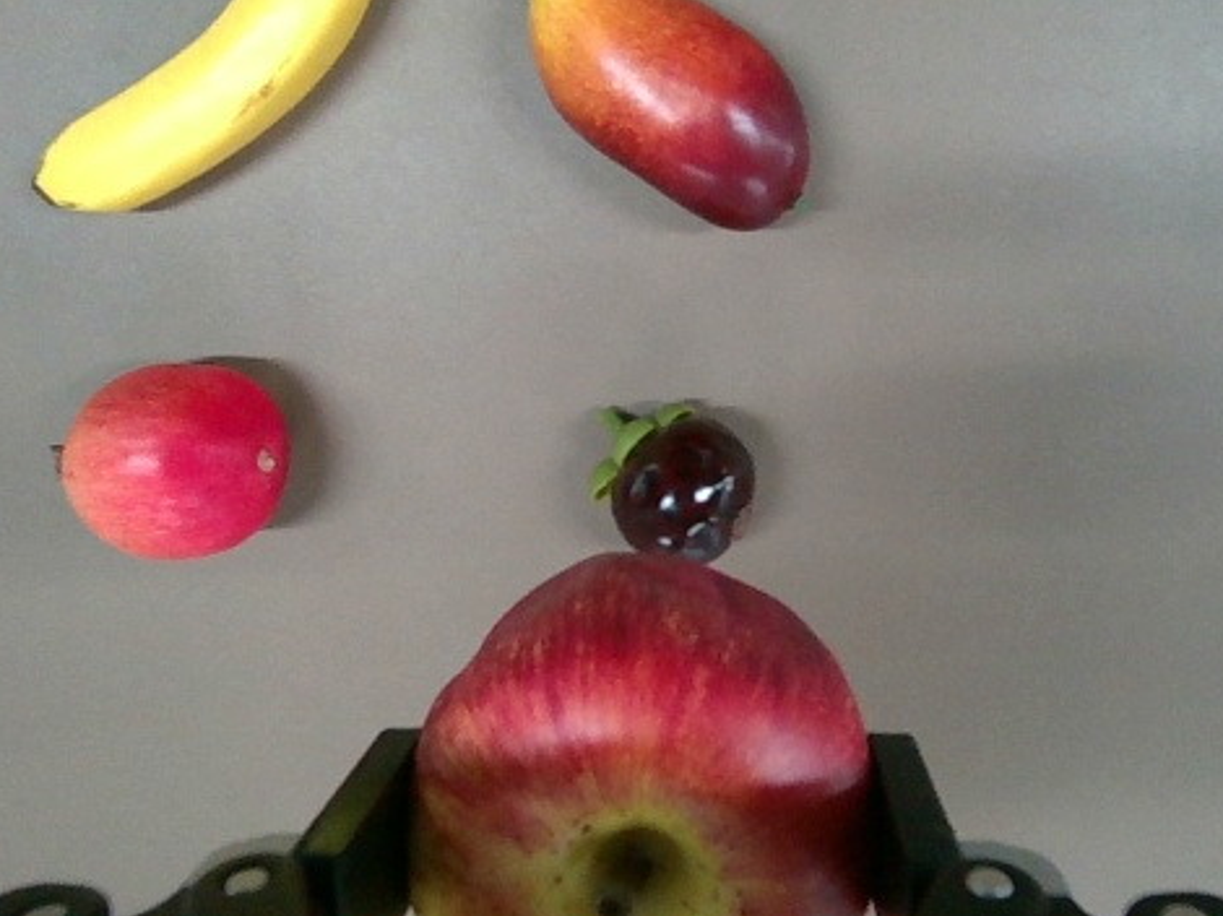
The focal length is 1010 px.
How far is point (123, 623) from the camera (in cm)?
45.2
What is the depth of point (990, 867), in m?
0.114
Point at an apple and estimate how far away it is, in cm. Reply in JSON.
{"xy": [638, 844], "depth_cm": 13.4}
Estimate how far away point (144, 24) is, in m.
0.388
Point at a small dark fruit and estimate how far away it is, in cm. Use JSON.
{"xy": [680, 477], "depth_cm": 38.7}
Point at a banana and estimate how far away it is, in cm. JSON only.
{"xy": [287, 24], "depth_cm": 35.6}
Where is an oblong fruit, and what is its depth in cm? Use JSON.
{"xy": [667, 87], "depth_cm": 34.3}
